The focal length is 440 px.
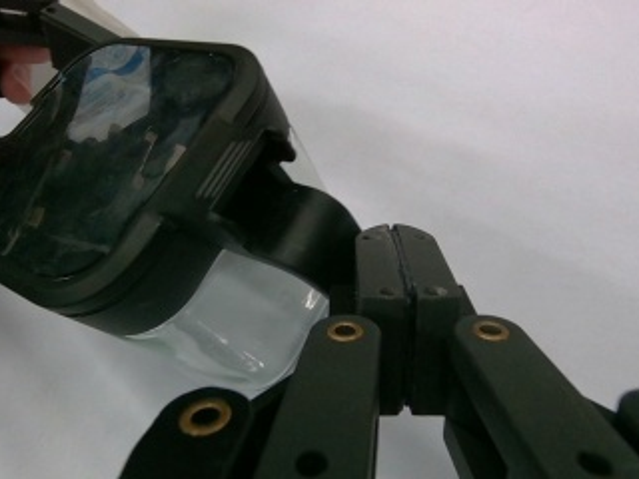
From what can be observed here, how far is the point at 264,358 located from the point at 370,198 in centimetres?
7.6

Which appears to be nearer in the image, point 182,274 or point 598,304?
point 182,274

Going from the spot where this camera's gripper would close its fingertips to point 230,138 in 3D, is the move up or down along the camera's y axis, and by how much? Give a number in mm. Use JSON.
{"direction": "up", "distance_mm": 28}

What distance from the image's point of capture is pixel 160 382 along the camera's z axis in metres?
0.171

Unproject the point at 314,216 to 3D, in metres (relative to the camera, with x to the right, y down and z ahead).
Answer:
(-0.001, -0.005, 0.090)

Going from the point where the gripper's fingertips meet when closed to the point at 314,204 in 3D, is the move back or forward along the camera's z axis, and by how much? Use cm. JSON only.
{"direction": "back", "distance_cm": 2.1}

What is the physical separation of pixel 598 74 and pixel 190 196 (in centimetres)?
17.5

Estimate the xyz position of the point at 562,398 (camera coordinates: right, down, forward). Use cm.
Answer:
(3.1, 2.0, 5.3)

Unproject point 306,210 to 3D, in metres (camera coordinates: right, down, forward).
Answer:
(-0.002, -0.006, 0.089)

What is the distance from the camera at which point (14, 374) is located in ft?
0.652

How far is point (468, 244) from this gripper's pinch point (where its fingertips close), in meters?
0.057

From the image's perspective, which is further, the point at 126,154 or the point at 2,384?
the point at 2,384

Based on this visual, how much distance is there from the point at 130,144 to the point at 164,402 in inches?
4.07

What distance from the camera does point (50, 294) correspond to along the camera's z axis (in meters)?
0.092

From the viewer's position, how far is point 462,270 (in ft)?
0.495

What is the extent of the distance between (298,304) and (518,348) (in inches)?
4.13

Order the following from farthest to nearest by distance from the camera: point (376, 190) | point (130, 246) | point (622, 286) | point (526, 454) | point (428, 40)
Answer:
point (428, 40)
point (376, 190)
point (622, 286)
point (130, 246)
point (526, 454)

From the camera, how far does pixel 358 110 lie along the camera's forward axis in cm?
20.9

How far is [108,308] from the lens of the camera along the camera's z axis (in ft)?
0.302

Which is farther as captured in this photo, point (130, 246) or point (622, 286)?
point (622, 286)

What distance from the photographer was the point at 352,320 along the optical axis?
0.240ft

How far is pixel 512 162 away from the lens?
16.6cm

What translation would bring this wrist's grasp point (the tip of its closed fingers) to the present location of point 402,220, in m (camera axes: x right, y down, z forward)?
(0.014, -0.014, 0.059)

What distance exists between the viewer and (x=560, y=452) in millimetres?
45

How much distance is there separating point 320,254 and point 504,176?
10.7cm

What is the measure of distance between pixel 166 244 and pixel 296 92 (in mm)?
161

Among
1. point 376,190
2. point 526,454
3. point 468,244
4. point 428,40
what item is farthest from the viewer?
point 428,40
